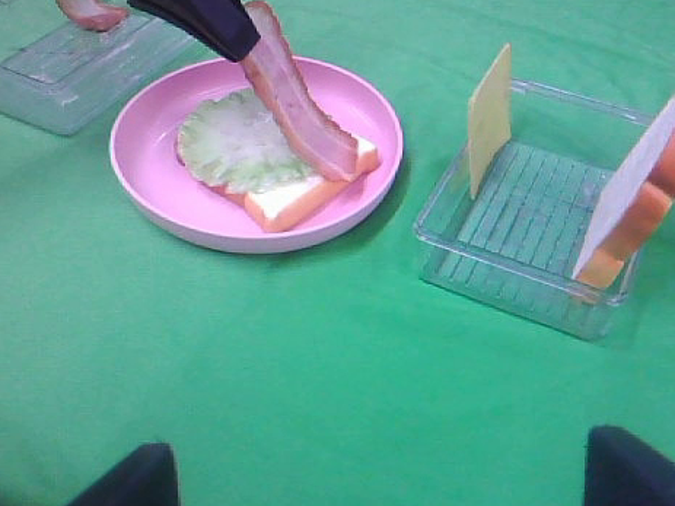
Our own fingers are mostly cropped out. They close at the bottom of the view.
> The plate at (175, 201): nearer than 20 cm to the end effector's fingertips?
No.
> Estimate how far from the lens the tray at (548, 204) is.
53.2 cm.
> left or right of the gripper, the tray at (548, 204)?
Right.
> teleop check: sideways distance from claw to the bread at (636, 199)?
Right: 15.2 cm.
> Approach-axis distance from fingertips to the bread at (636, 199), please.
29.3 cm.
